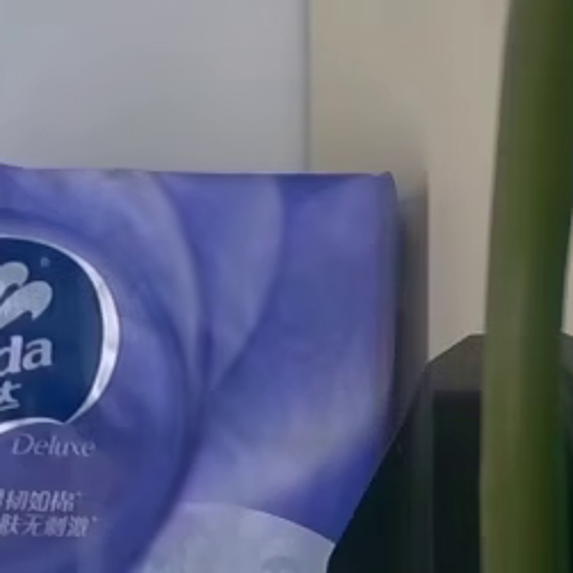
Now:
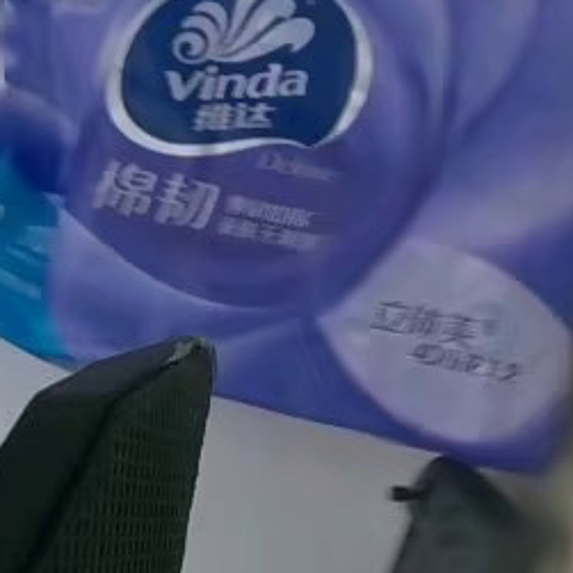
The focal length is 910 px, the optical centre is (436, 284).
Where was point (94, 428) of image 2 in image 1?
on the gripper
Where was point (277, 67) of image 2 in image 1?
[18, 339]
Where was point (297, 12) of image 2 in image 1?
[32, 276]
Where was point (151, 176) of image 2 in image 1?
out of view
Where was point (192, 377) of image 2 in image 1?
on the gripper
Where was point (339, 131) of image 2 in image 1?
[93, 399]
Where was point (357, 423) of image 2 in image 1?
out of view
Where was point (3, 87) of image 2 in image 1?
out of view
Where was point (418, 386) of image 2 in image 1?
out of view
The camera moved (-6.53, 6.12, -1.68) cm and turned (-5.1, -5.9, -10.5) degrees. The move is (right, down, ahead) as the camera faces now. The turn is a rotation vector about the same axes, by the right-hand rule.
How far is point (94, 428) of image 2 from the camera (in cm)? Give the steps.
In image 1: it moves with the camera, so can't triangulate
Depth by eye ≈ 7.4 cm
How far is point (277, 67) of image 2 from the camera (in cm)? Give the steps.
In image 1: (18, 339)
Lens distortion: small
With the camera's turn undone = (18, 339) rotated by (5.1, 5.9, 10.5) degrees = (130, 192)
Parallax in x = 130 − 277 = -147 px
Pixels from centre = 130 − 436 = -306 px
Depth = (focal length × move right − pixels from centre × move ahead) / parallax = (910 × (-6.53) − (-306) × (-1.68)) / (-147) = (-5942.3 − 514.08) / (-147) = -6456.38 / (-147) = 43.9 cm
